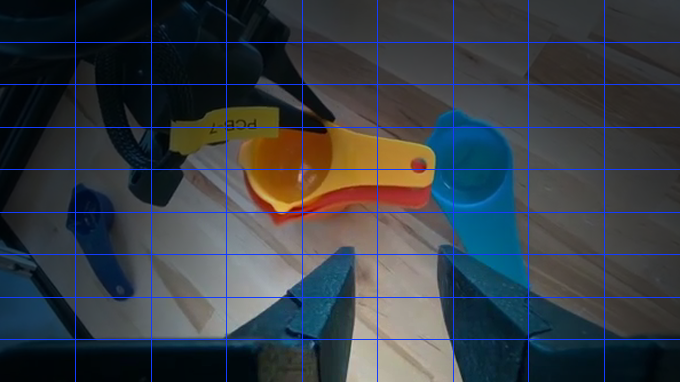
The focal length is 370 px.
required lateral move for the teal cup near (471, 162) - Right
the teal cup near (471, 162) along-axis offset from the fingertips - 15.6 centimeters
